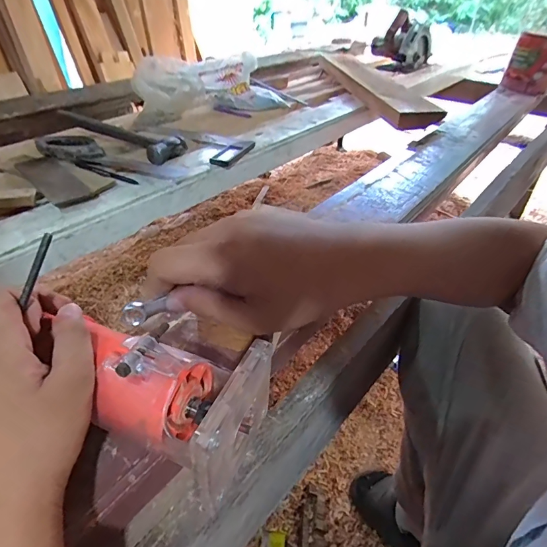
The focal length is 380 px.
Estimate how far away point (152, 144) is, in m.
0.74
